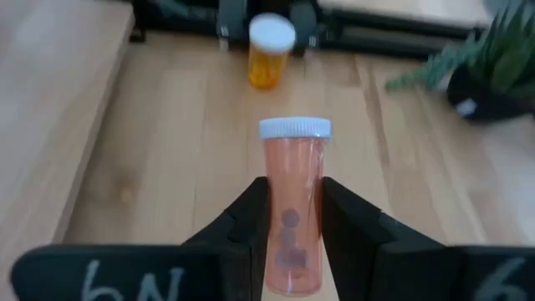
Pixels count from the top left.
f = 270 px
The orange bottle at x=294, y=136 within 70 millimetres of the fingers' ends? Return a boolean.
True

